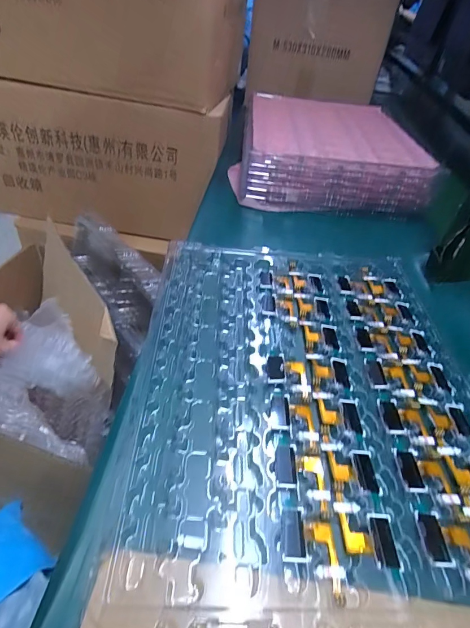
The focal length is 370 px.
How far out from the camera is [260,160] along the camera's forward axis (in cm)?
53.4

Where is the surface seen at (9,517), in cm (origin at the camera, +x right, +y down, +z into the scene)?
(-23.0, 20.7, 37.4)

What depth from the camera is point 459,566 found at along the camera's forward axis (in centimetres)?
23.4

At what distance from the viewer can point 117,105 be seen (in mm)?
652

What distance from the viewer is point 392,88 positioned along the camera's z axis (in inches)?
55.22

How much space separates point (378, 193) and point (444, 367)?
31.8 cm

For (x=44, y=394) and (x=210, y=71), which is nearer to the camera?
(x=44, y=394)

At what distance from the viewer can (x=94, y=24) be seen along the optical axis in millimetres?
583

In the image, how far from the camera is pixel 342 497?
261 millimetres

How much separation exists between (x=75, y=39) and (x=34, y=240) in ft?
1.243

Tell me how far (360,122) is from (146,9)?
46.0 cm

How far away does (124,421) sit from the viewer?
282 millimetres

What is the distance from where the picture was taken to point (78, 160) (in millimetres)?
708

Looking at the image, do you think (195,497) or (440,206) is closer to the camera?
(195,497)

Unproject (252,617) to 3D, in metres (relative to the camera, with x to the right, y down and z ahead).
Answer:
(0.009, 0.165, 0.200)

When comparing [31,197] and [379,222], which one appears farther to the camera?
[31,197]

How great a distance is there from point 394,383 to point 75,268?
461 millimetres

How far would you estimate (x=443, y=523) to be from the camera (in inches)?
10.05

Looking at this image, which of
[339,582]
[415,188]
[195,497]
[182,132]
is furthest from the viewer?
[182,132]

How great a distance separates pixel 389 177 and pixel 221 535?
532mm

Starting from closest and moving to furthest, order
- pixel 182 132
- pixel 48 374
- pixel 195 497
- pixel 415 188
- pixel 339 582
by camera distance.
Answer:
pixel 339 582, pixel 195 497, pixel 48 374, pixel 415 188, pixel 182 132

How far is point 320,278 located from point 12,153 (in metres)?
0.657

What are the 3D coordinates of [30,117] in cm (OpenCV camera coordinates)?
(-37.2, -35.7, 66.2)
